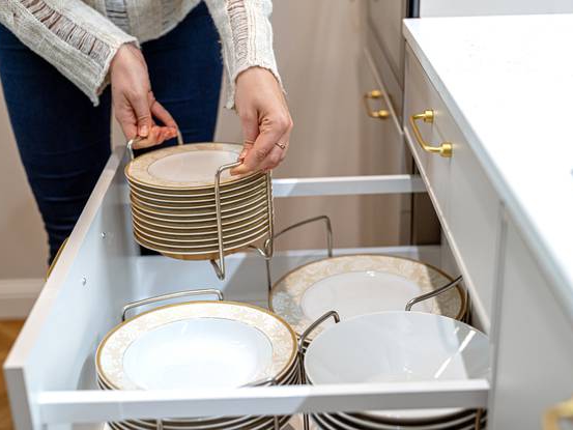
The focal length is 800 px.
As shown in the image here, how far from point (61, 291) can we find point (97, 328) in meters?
0.19

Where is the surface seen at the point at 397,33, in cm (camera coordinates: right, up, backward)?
(19, 32, -139)

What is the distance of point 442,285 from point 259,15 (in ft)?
1.56

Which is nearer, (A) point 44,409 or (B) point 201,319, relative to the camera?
(A) point 44,409

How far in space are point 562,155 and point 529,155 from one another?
0.09 ft

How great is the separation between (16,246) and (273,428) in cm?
157

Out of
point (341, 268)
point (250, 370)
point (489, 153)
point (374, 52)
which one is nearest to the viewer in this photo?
point (489, 153)

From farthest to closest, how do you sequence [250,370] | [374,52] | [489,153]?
[374,52]
[250,370]
[489,153]

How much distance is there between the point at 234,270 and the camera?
1249mm

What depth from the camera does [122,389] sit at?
2.76 feet

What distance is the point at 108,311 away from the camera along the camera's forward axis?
1071 millimetres

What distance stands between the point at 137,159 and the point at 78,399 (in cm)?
48

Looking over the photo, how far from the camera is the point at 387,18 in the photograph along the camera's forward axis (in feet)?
5.04

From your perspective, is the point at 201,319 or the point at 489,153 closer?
the point at 489,153

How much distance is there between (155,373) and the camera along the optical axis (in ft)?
3.08

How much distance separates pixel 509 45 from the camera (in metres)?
1.08

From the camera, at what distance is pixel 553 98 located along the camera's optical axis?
84 centimetres

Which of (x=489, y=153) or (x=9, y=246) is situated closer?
(x=489, y=153)

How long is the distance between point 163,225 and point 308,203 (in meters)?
1.25

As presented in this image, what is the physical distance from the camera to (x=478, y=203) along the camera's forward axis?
785 millimetres

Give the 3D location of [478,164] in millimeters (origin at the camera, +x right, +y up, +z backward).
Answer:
(188, 50, -779)

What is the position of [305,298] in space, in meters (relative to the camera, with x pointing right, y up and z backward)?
(0.03, -0.12, -1.19)

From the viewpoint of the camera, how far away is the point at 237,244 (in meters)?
1.03
